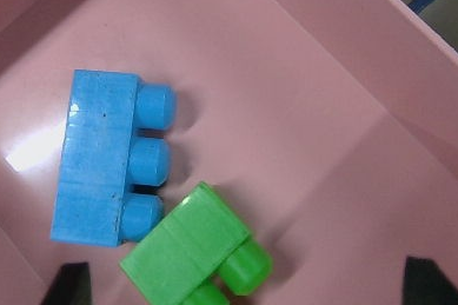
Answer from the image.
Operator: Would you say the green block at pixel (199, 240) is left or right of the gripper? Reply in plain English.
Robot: Relative to the gripper, the green block at pixel (199, 240) is on the left.
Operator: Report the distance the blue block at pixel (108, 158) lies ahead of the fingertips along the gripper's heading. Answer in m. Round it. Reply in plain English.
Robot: Depth-wise, along the approach, the blue block at pixel (108, 158) lies in front of the fingers by 0.14 meters.
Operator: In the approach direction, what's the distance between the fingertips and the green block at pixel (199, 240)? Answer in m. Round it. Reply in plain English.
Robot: Ignoring sideways offset, the green block at pixel (199, 240) is ahead of the fingertips along the gripper's pointing direction by 0.13 meters.
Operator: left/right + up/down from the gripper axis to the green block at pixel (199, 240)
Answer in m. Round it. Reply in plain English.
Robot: The alignment correction needed for the green block at pixel (199, 240) in gripper coordinates is 0.01 meters to the left and 0.04 meters down.
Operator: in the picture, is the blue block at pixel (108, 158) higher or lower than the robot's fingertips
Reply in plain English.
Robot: In the picture, the blue block at pixel (108, 158) appears higher than the robot's fingertips.
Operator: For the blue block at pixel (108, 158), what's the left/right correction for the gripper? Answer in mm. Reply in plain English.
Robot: The left/right gap between the gripper fingers and the blue block at pixel (108, 158) measures 65 millimeters to the left.
